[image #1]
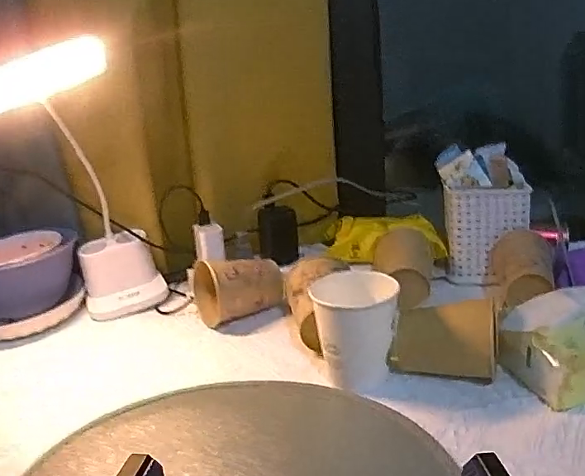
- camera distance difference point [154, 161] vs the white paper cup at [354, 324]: 23.6 centimetres.
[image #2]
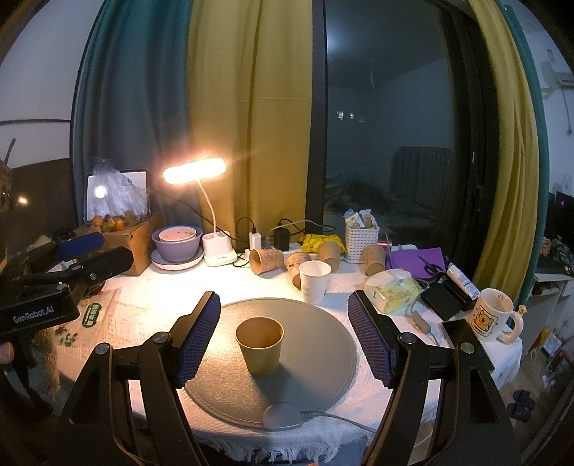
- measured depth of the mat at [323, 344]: 35.8 centimetres.
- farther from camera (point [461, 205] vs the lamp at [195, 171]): Point [461, 205].
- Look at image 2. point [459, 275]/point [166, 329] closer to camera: Point [166, 329].
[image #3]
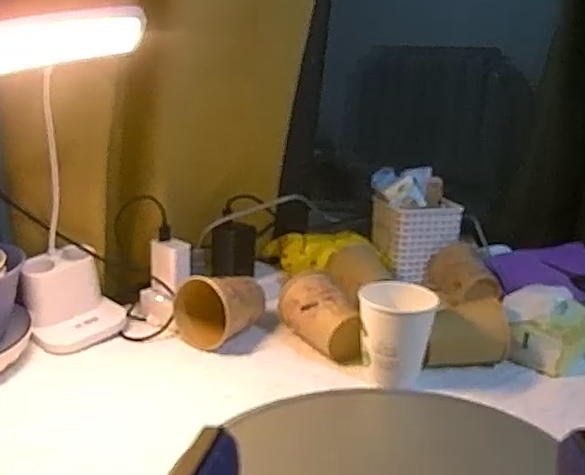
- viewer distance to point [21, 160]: 49.4 centimetres.
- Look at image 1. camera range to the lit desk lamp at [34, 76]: 43.0 centimetres.
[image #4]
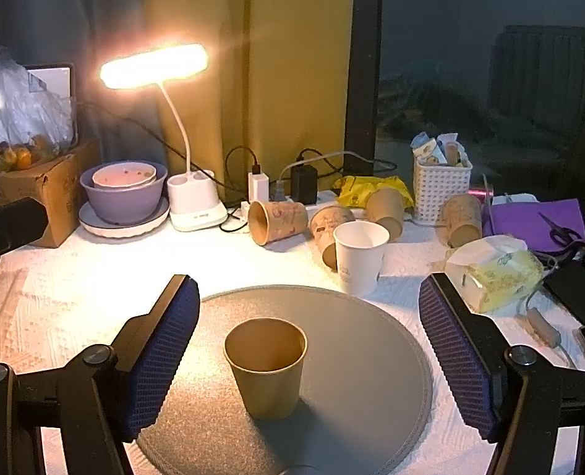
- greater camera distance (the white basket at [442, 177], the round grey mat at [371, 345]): The white basket.
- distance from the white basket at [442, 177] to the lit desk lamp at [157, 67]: 49.2 centimetres.
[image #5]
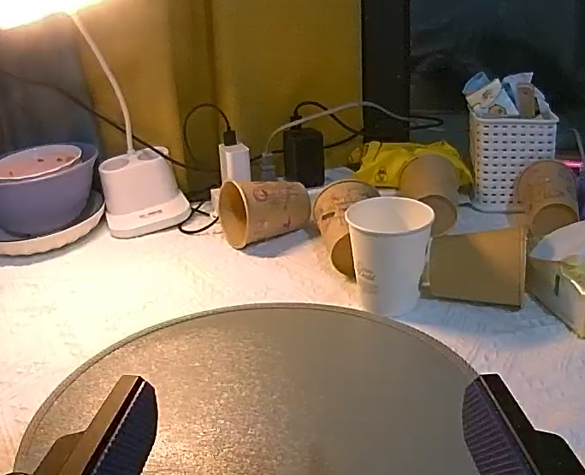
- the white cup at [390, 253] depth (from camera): 39.5 centimetres.
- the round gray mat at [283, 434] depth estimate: 30.9 centimetres.
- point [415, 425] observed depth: 30.7 centimetres.
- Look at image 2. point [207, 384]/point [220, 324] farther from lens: Point [220, 324].
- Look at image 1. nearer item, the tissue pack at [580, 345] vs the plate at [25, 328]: The tissue pack.
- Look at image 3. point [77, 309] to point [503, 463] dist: 43.8 centimetres.
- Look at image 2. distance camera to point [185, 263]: 58.5 centimetres.
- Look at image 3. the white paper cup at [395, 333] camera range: 43.9 centimetres.
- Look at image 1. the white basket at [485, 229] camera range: 55.1 centimetres.
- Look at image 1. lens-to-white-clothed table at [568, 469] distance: 27.2 centimetres.
